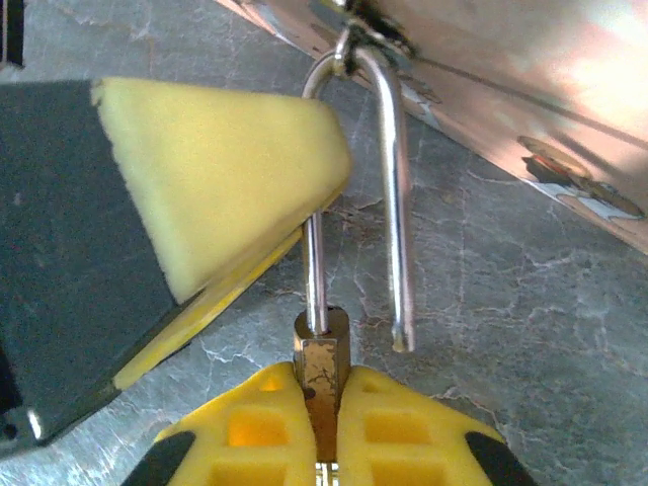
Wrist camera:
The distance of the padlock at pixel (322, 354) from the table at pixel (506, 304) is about 5.5 cm.
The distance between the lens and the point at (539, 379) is 10.0 cm.
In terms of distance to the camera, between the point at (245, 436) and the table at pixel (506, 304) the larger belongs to the table at pixel (506, 304).
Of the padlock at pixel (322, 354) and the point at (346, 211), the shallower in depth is the padlock at pixel (322, 354).
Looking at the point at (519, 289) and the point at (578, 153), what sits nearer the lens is the point at (578, 153).
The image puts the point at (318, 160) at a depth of 6.9 cm.
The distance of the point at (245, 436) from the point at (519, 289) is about 7.6 cm.
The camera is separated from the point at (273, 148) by 6.5 cm.
